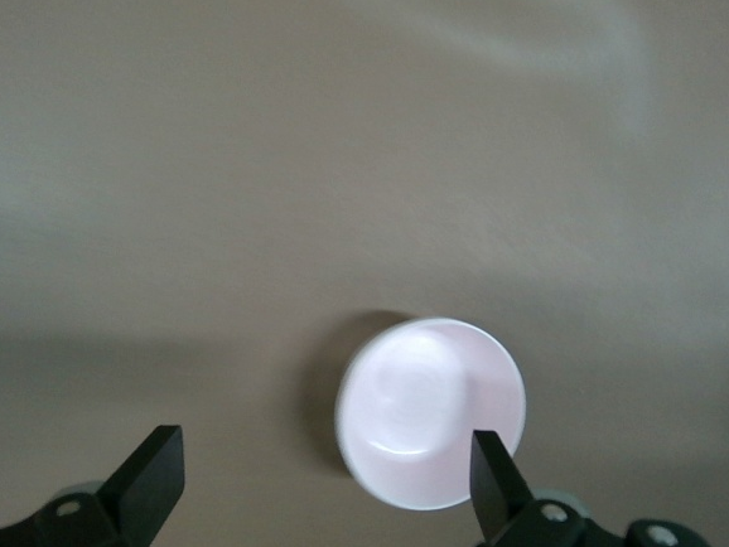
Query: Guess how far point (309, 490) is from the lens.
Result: 318 millimetres
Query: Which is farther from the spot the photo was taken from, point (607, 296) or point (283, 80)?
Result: point (607, 296)
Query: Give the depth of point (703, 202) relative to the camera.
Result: 386 millimetres
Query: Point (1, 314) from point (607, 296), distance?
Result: 400 millimetres
